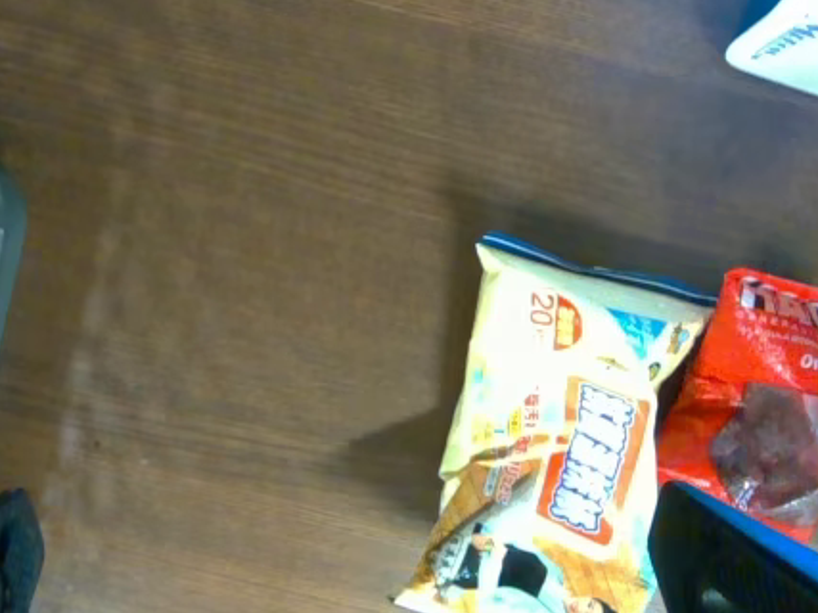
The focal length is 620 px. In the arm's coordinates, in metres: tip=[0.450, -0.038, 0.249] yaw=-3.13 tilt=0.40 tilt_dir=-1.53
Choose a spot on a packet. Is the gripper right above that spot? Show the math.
Packet: at (533, 569)
Where the gripper would land: (353, 333)
Error right in the picture ≈ 0.093 m
Error up in the picture ≈ -0.114 m
Picture right, in the arm's axes = (cos(yaw), sin(yaw)) = (cos(-3.13), sin(-3.13)) = (-1.000, -0.012)
Picture up, in the arm's axes = (-sin(yaw), cos(yaw)) = (0.012, -1.000)
Move = error right × picture right + error up × picture up = 0.093 × (-1.000, -0.012) + (-0.114) × (0.012, -1.000) = (-0.094, 0.113) m
Goal = tip + move = (0.450, -0.038) + (-0.094, 0.113) = (0.356, 0.075) m
Distance to move = √((-0.094)² + 0.113²) = 0.147 m
Lined up (within 0.02 m)? 0.147 ≥ 0.02, so no
